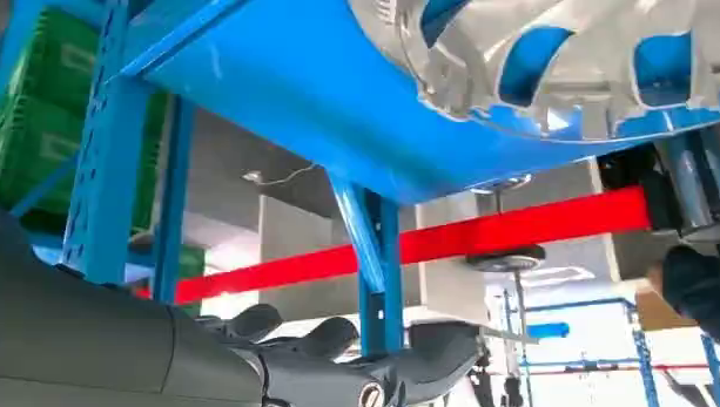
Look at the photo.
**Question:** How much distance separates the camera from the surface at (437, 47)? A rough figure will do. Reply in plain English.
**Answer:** It's 348 millimeters away.

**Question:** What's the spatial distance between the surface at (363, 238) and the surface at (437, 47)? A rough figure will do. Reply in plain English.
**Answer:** The distance is about 350 millimeters.

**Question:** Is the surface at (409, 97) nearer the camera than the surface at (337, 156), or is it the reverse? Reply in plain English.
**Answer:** The surface at (409, 97) is nearer the lens.

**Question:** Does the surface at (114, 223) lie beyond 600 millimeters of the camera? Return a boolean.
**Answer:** false

